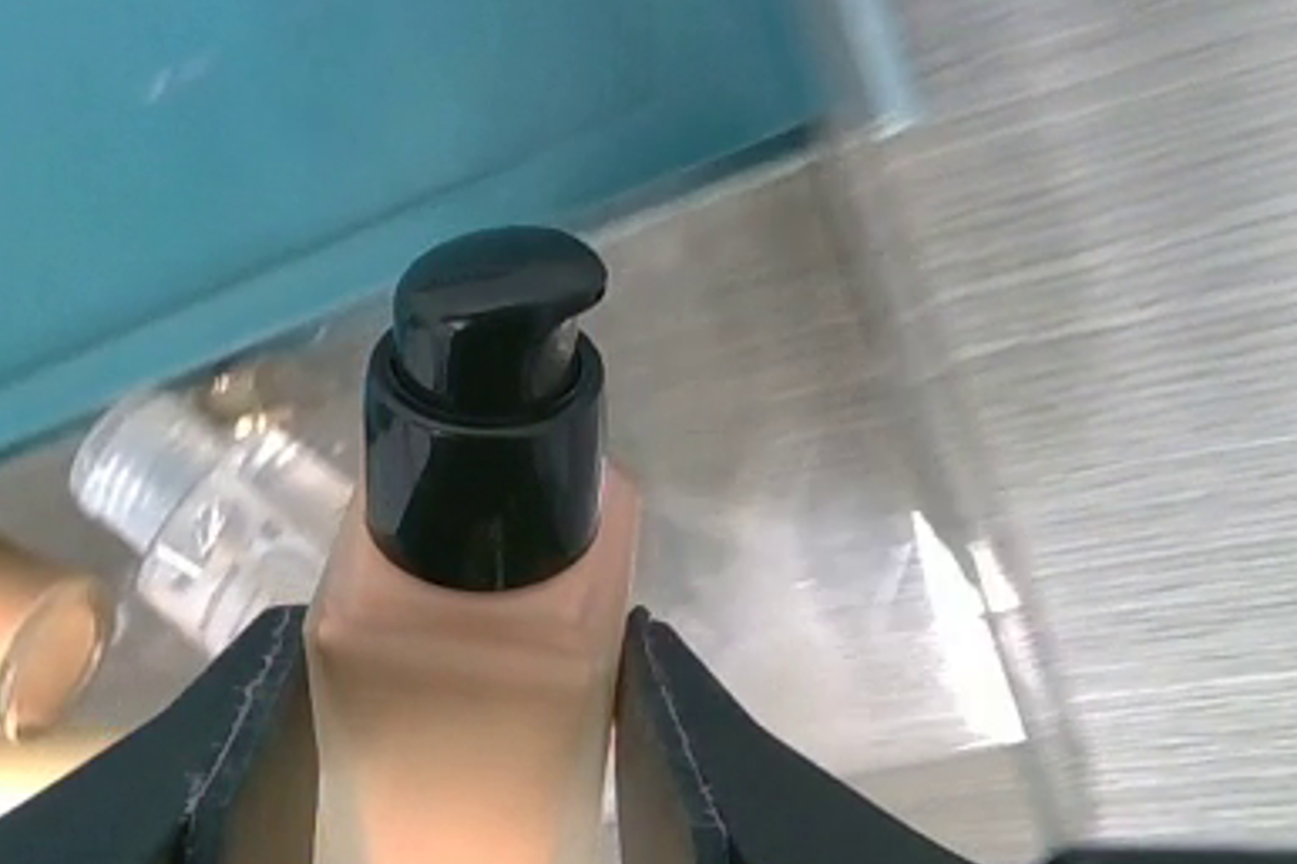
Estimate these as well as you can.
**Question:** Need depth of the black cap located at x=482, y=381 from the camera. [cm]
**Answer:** 11.6

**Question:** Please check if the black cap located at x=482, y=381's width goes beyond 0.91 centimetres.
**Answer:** yes

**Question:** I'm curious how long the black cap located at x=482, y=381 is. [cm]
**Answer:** 3.5

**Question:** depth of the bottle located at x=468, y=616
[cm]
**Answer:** 13.1

